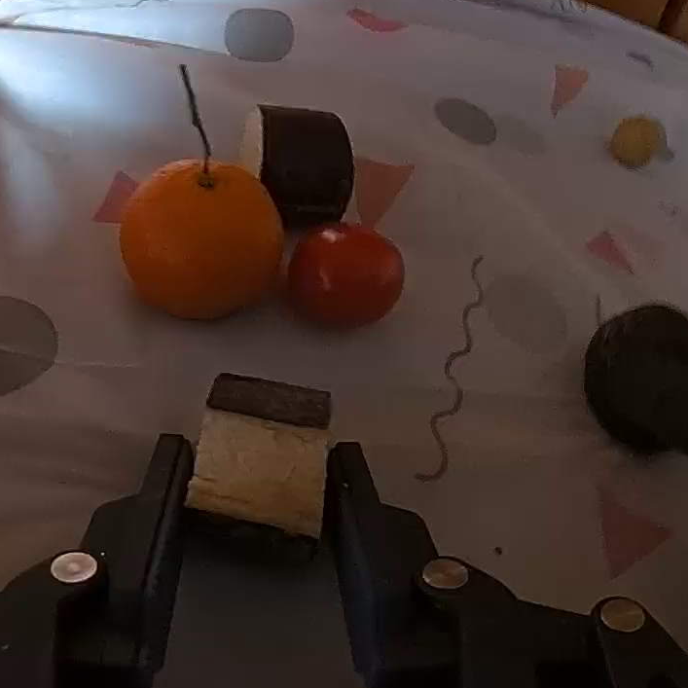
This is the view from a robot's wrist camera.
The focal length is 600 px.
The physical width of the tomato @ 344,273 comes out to 31 mm.
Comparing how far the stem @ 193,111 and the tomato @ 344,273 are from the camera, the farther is the stem.
